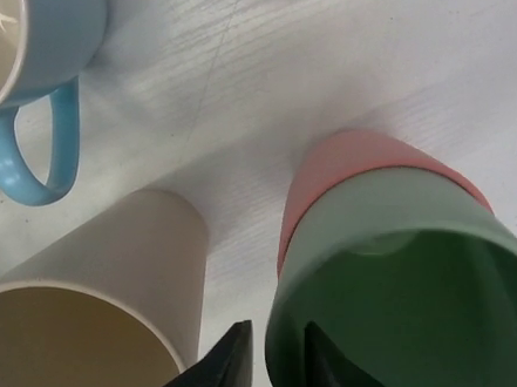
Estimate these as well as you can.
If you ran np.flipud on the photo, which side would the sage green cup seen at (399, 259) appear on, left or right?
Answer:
right
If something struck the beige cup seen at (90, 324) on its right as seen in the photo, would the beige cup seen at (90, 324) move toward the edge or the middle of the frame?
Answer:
the edge
